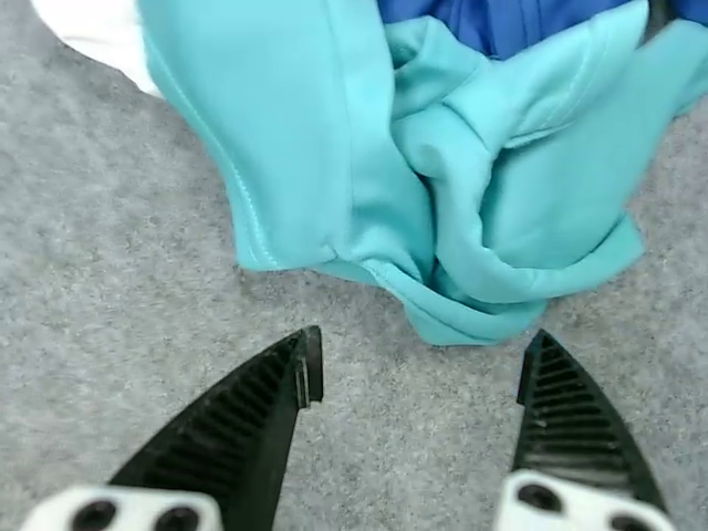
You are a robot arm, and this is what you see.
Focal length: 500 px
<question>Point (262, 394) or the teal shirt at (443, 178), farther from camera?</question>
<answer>The teal shirt at (443, 178).</answer>
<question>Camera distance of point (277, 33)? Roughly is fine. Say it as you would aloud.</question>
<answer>One hundred forty-six millimetres.</answer>
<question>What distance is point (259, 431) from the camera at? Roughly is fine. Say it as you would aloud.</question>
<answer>Ninety-five millimetres.</answer>
